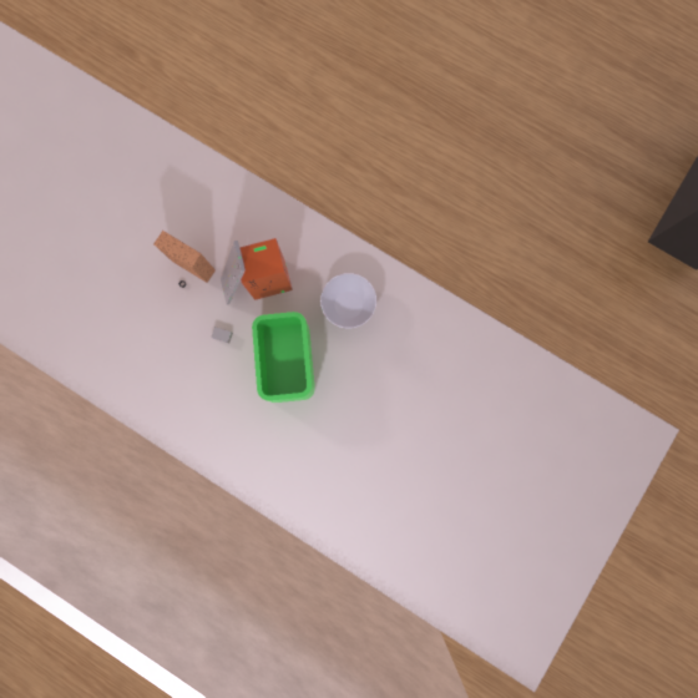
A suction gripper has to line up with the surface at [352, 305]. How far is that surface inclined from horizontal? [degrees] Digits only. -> 0
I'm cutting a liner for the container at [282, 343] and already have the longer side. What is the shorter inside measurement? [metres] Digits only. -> 0.080
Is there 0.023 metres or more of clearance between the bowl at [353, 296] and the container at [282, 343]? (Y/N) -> Y
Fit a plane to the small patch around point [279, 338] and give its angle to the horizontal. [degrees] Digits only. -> 0
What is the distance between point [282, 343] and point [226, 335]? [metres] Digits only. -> 0.108
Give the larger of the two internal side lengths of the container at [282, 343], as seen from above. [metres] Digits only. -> 0.138
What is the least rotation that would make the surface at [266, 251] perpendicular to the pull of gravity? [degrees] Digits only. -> 0
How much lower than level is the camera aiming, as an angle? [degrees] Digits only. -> 82
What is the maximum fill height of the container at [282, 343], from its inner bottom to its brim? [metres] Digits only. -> 0.081
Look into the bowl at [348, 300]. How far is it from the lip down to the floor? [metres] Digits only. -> 0.041
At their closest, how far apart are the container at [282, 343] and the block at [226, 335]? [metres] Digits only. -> 0.052
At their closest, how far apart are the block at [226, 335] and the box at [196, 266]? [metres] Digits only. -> 0.092
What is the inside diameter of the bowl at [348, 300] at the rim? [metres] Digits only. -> 0.103
